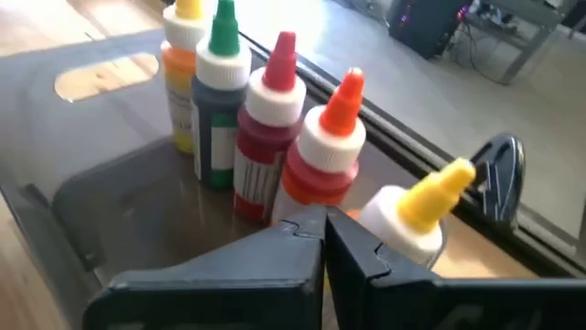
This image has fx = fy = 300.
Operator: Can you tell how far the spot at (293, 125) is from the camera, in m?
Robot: 0.144 meters
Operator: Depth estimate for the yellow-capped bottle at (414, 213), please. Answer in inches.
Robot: 3.7 inches
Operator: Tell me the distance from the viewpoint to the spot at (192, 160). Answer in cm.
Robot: 22.4 centimeters
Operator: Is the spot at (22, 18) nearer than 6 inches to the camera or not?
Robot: no
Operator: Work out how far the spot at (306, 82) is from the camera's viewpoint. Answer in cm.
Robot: 29.3 centimeters
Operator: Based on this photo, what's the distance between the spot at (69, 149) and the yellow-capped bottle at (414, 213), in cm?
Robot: 23.1 centimeters
